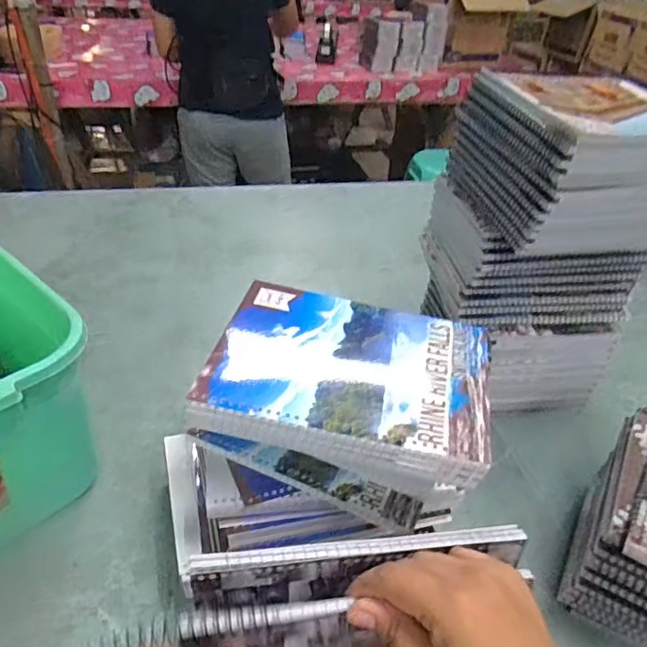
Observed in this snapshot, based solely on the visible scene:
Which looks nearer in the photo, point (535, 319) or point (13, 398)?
point (13, 398)

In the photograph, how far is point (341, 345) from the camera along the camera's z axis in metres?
0.413

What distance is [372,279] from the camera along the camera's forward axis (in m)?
0.944

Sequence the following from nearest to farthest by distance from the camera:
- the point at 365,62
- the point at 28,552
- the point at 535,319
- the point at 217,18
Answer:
the point at 28,552, the point at 535,319, the point at 217,18, the point at 365,62

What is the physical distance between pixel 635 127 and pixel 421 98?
2.129 m

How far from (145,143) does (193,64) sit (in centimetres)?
92.2

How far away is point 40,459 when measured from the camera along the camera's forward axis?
0.476m

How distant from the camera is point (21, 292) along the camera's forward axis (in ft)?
1.752

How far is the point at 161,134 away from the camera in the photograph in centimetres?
266.6

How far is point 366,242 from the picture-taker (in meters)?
1.027

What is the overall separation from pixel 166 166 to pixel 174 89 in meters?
0.562

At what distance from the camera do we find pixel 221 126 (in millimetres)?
2019

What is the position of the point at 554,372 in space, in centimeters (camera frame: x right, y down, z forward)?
(26.7, 5.7, 63.2)

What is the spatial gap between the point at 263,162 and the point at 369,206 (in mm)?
1101

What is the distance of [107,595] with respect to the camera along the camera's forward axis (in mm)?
455

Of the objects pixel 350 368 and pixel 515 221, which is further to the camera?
pixel 515 221

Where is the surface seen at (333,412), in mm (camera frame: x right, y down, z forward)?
(6, 59, 354)

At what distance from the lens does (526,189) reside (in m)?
0.505

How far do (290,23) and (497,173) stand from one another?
180.6 centimetres

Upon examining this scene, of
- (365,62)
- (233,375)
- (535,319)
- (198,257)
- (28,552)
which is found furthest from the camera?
(365,62)

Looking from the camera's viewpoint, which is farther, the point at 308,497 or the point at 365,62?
the point at 365,62

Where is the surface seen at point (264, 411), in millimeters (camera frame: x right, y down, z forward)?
(-39, 58, 351)

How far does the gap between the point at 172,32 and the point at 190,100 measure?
0.218m
